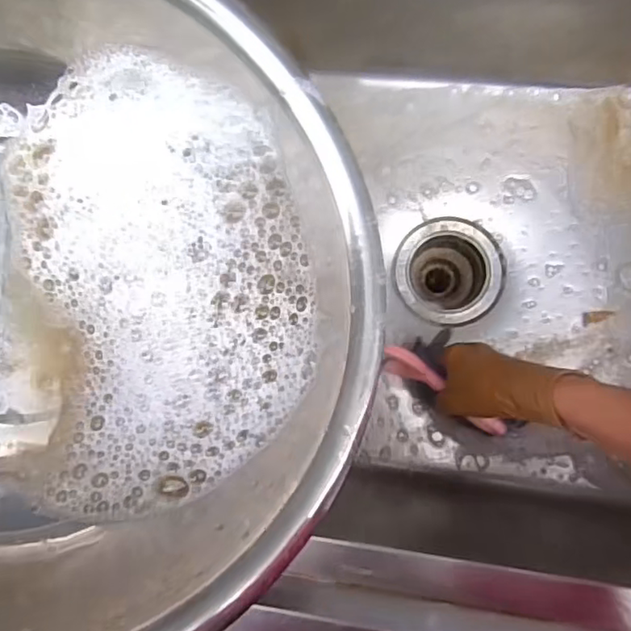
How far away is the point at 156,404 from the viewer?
344mm

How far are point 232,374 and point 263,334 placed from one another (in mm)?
30

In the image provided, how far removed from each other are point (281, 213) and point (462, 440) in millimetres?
345

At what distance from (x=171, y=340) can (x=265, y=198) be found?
10.1cm

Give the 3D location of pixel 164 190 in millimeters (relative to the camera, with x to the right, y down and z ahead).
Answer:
(-92, -77, 347)

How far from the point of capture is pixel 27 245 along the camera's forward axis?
1.120ft

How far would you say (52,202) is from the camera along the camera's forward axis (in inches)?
13.40

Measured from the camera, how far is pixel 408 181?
0.618 meters

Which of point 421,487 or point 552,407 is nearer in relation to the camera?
point 552,407

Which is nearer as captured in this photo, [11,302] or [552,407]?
[11,302]

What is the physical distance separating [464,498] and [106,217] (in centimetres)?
40.6

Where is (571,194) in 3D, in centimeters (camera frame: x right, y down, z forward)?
(25.9, -12.5, 60.1)

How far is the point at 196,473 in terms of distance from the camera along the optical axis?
34.3 centimetres

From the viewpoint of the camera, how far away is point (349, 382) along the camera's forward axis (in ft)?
1.071

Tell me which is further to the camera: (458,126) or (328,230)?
(458,126)

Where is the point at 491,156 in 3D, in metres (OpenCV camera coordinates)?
(0.182, -0.166, 0.607)

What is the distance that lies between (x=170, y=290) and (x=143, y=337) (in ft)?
0.105

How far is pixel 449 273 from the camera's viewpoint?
68.8 centimetres

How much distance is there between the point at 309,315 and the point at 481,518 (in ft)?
0.987

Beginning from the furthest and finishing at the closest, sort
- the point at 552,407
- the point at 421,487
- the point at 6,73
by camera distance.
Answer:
1. the point at 421,487
2. the point at 552,407
3. the point at 6,73

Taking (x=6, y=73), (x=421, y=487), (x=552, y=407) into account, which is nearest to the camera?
(x=6, y=73)

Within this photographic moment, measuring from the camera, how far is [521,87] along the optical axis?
60.5 centimetres

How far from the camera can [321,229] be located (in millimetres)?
343
